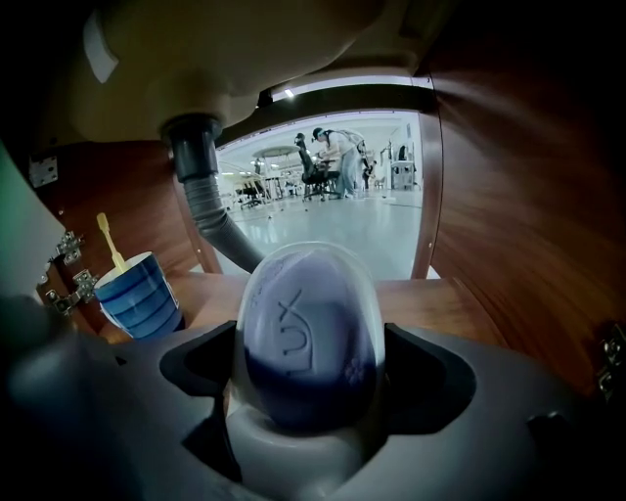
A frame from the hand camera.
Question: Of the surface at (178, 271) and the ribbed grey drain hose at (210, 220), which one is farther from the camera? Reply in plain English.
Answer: The surface at (178, 271) is the farther one.

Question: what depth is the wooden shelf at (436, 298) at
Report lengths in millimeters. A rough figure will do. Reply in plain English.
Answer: It's about 131 mm away.

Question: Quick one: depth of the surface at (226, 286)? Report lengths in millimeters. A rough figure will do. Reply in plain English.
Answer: 208 mm or so.

